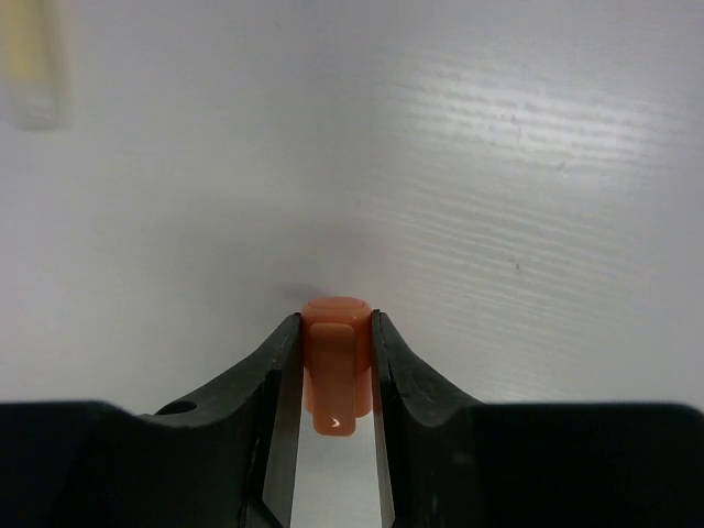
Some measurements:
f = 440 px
Distance between the spot at pixel (598,333) and the spot at pixel (239,208) please
In cm, please.
Just about 16.1 centimeters.
Give me the depth of the spot at pixel (562,300). In cm, please.
Approximately 18.1 centimeters.
Pick the nearer of the spot at pixel (92,243) and the spot at pixel (484,67).
Pretty sure it's the spot at pixel (484,67).
What's the camera depth reading for the spot at pixel (598,333) in cm?
18.2 centimeters.
Along the viewing direction, how far away is the spot at pixel (239,208) in cm?
It's roughly 18.4 centimeters from the lens.
How far does the camera sit from the spot at pixel (124,114) in cm?
Maybe 18.0 centimeters.
Give me the range from the camera to the spot at pixel (226,72). In cm, please.
Depth: 17.4 centimeters.
From the spot at pixel (484,67), how far is the spot at pixel (226,72) in cm?
I get 10.2 centimeters.
